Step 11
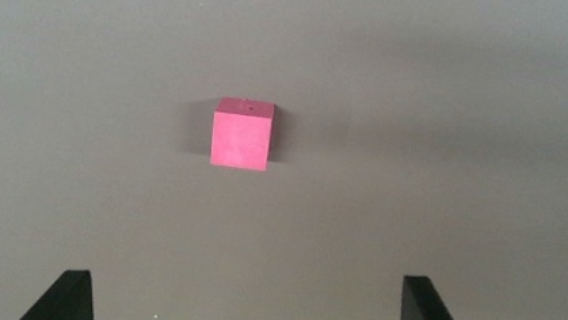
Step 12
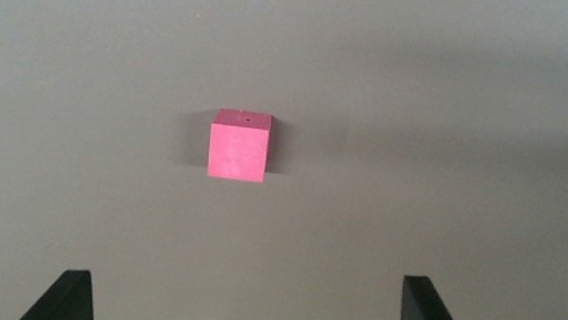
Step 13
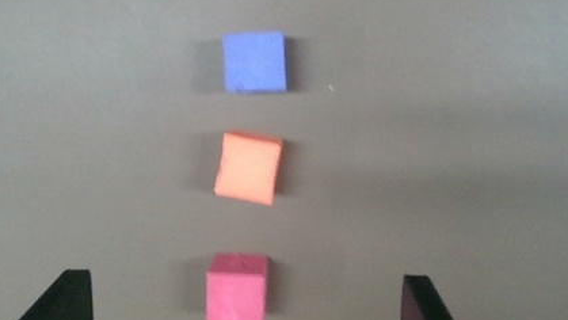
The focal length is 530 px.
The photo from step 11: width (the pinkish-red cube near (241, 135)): 62 mm
